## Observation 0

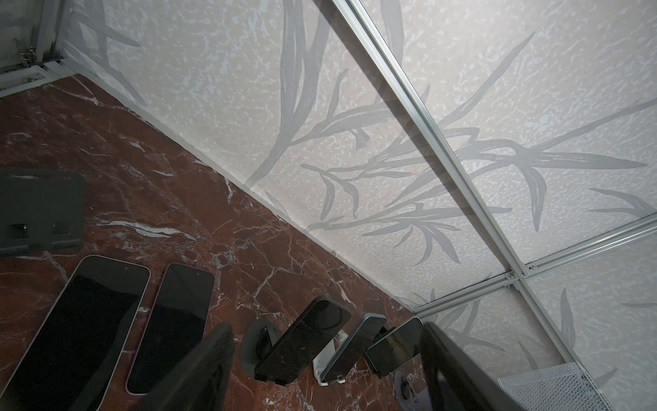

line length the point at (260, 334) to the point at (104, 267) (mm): 237
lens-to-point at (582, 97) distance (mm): 451
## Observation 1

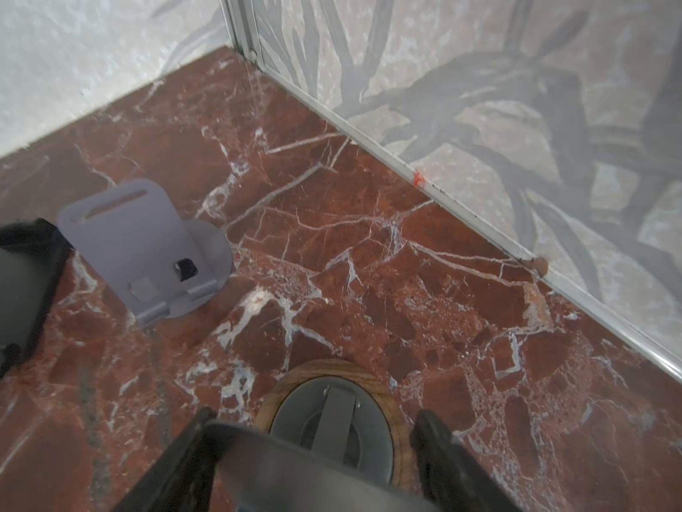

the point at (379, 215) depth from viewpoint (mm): 263
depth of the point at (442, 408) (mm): 192
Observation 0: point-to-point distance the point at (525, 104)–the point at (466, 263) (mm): 489
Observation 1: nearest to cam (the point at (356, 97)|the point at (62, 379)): point at (62, 379)
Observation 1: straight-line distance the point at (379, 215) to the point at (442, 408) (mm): 147
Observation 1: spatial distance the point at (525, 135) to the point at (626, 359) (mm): 164
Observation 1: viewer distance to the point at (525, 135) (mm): 246
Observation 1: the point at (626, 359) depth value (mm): 213
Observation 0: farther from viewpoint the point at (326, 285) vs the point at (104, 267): point at (326, 285)
